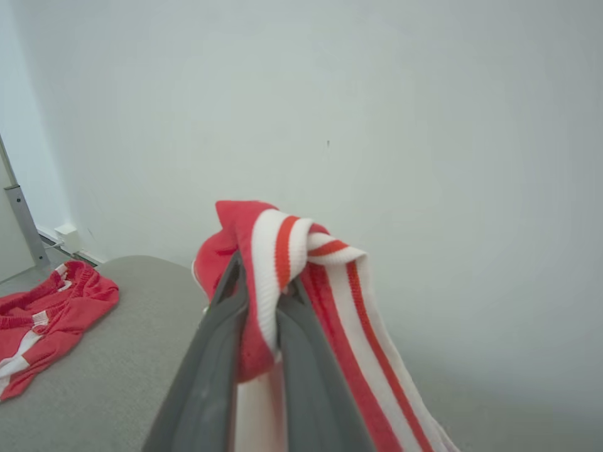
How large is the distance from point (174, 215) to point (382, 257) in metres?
0.523

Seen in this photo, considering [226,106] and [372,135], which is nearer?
[372,135]

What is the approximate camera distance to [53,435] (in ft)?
0.901

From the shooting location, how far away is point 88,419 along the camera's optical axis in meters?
0.293

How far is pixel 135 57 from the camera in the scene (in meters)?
0.657

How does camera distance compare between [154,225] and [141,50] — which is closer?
[141,50]

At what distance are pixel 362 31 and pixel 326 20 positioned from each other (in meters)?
0.058

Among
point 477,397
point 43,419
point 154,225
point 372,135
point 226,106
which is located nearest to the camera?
point 43,419

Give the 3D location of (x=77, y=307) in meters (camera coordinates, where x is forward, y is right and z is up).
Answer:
(0.408, -0.326, -0.119)

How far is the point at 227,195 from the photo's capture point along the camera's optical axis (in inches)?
25.88

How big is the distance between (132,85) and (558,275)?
0.871 meters

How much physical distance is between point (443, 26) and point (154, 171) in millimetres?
652

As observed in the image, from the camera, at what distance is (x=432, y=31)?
0.416m

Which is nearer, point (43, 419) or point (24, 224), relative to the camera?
point (43, 419)

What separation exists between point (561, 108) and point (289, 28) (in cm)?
37.9

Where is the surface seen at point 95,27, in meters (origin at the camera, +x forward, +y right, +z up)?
(0.685, -0.473, 0.461)

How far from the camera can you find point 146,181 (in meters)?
0.778

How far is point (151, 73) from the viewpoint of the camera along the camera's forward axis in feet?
2.135

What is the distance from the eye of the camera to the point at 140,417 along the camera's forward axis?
0.298 metres

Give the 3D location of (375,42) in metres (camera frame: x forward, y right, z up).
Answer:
(0.448, 0.101, 0.252)

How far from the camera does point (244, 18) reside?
52.0 cm

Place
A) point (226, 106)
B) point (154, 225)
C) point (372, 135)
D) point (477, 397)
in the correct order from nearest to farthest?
point (477, 397) → point (372, 135) → point (226, 106) → point (154, 225)

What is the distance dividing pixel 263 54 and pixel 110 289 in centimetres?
46.3
